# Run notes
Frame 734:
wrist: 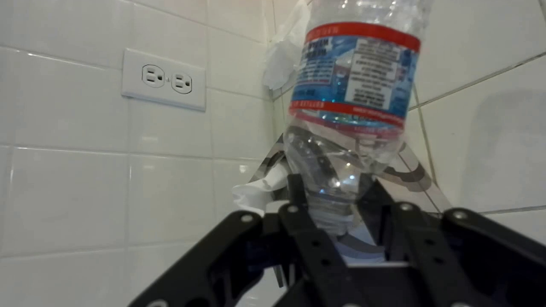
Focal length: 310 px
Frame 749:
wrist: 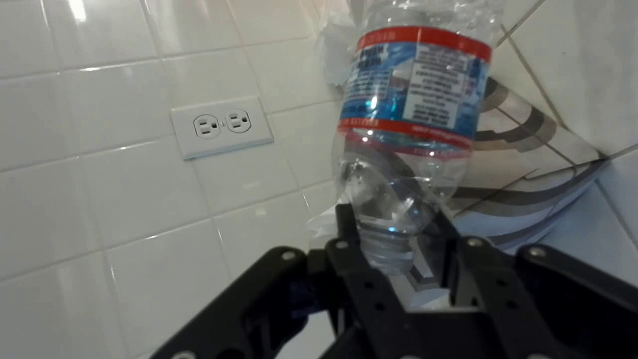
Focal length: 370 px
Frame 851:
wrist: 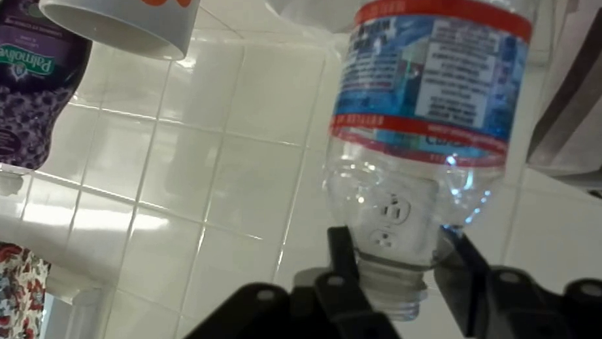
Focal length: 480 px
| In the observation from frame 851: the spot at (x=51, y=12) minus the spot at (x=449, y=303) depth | 0.137 m |
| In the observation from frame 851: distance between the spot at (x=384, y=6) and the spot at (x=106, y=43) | 0.245 m |
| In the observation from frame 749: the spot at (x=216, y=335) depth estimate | 0.085 m |
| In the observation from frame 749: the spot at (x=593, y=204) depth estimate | 0.245 m |
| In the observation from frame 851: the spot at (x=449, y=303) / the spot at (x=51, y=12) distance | 0.272 m |
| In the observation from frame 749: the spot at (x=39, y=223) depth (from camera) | 0.360 m |
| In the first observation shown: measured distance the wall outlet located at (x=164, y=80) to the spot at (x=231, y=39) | 0.151 m |
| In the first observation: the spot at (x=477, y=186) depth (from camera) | 0.260 m |
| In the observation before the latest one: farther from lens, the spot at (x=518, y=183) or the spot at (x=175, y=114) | the spot at (x=175, y=114) |
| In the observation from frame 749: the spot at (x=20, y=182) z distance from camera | 0.370 m |
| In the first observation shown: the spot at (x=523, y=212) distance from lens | 0.232 m |
